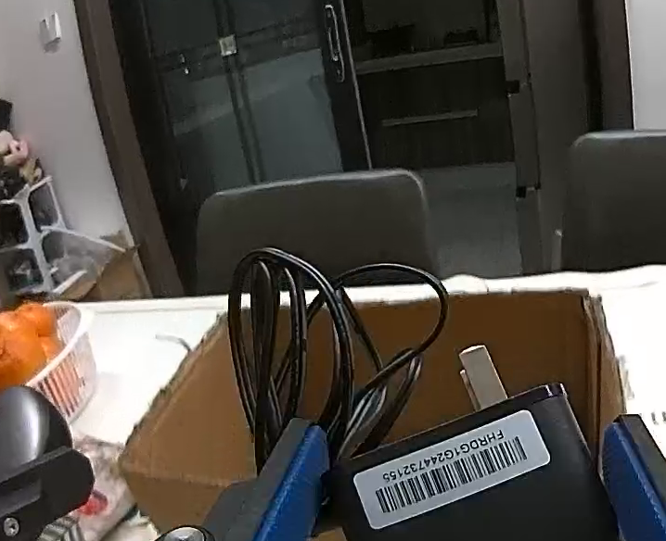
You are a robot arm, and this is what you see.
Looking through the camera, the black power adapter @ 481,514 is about 9.3 centimeters away.
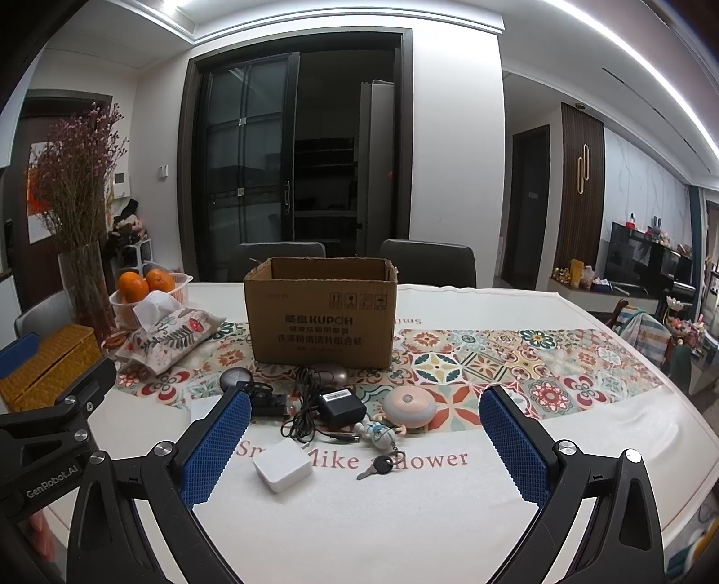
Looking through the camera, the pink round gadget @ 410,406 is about 32.3 centimeters away.
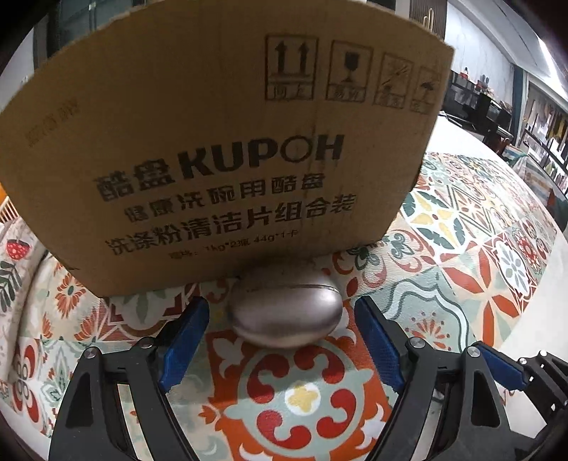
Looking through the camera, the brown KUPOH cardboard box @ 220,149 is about 6.9 centimeters away.
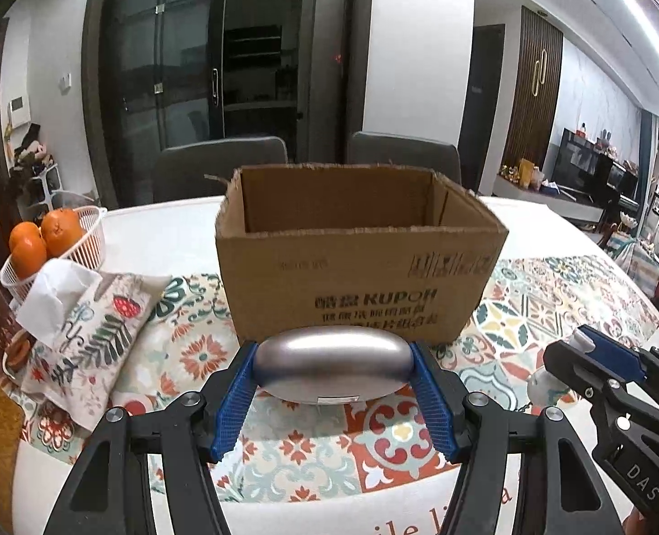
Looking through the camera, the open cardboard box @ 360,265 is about 19.1 centimeters away.
